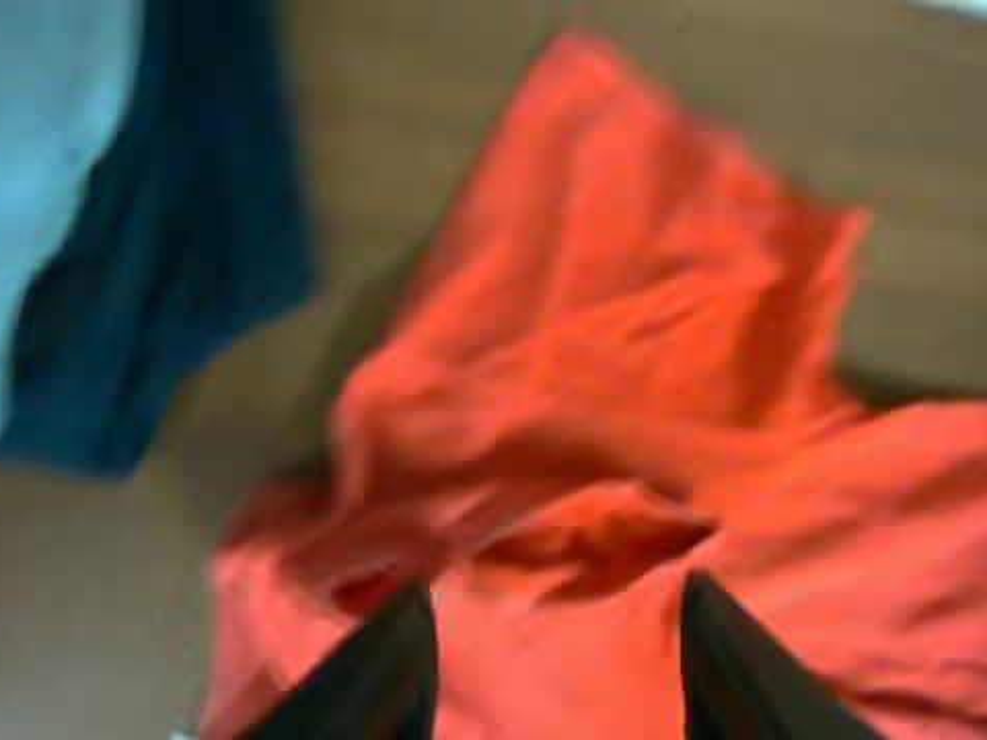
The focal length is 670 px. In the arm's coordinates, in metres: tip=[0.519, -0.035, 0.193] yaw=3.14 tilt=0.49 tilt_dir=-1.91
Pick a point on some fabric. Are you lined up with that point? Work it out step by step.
Fabric: pixel (605, 434)
Going straight down, the gripper lands at: (482, 451)
Offset right in the image ≈ 0.056 m
Offset up in the image ≈ 0.006 m
Image right, in the arm's axes = (cos(yaw), sin(yaw)) = (cos(3.14), sin(3.14)) = (-1.000, 0.002)
Image up, in the arm's axes = (-sin(yaw), cos(yaw)) = (-0.002, -1.000)
Move = offset right · image right + offset up · image up = 0.056 · (-1.000, 0.002) + 0.006 · (-0.002, -1.000) = (-0.056, -0.006) m
Goal = tip + move = (0.519, -0.035) + (-0.056, -0.006) = (0.463, -0.041) m
Distance to move = √((-0.056)² + (-0.006)²) = 0.056 m
Lined up (within 0.02 m)? 0.056 ≥ 0.02, so no
